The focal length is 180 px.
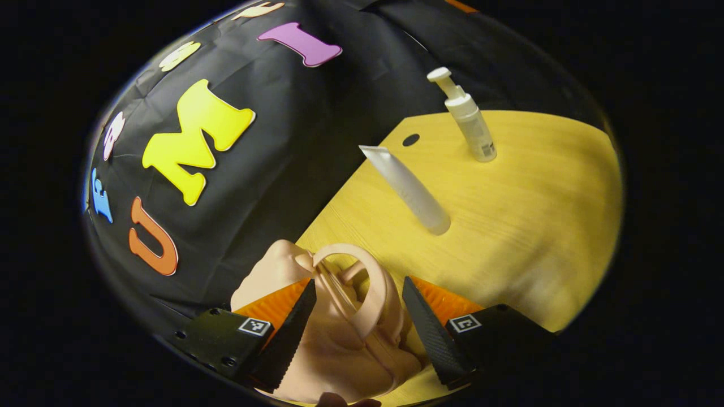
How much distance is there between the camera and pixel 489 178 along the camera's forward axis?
0.211 m

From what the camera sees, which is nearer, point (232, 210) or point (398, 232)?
point (398, 232)

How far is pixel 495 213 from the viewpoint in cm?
18.0

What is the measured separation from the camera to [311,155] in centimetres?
42.5

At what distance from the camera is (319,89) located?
14.48 inches

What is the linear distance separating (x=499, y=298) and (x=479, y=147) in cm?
22.9

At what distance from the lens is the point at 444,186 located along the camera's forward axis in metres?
0.263

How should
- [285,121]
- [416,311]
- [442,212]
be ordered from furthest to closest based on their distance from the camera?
1. [285,121]
2. [442,212]
3. [416,311]

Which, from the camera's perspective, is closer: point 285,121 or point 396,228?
point 396,228

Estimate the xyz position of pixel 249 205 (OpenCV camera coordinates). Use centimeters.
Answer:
(-28.4, -0.4, 39.3)

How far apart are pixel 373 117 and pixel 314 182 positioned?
0.889ft

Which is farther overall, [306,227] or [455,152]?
[306,227]

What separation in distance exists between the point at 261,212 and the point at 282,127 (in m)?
0.246

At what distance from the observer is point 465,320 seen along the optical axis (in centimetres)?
6.0

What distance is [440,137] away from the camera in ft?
1.102

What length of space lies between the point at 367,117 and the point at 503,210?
43.5cm

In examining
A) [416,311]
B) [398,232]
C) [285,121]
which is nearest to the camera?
[416,311]

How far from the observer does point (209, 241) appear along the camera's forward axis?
0.361 m

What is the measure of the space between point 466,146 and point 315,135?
0.346 m

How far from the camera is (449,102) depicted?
0.187 metres

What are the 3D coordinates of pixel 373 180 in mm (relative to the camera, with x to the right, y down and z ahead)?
(25, -69, 406)

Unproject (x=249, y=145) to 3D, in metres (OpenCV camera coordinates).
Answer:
(-0.267, -0.165, 0.346)

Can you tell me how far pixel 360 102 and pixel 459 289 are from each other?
0.525 m
